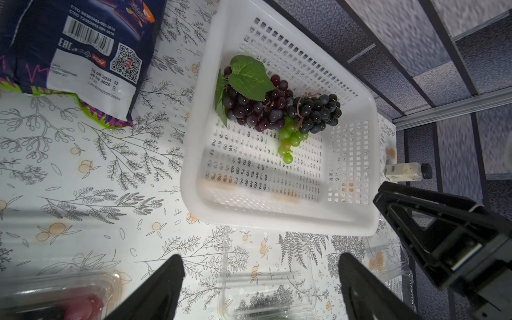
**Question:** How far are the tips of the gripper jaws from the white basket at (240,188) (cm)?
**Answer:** It's 20.5 centimeters.

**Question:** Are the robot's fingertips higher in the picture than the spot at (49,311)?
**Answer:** Yes.

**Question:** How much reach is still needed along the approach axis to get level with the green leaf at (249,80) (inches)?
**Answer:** 8.7 inches or so.

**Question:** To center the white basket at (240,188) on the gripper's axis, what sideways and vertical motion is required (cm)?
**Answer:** It's 2.9 centimeters to the left and 8.7 centimeters down in the gripper's frame.

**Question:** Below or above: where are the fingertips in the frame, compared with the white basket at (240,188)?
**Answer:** In the frame, the fingertips are below the white basket at (240,188).

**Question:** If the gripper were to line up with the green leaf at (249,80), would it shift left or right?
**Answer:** Pretty sure it's left.

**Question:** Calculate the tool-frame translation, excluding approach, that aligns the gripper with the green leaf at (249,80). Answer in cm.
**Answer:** To line the gripper up with the green leaf at (249,80) in its own frame, it should move 1.3 centimeters to the left and 6.5 centimeters up.

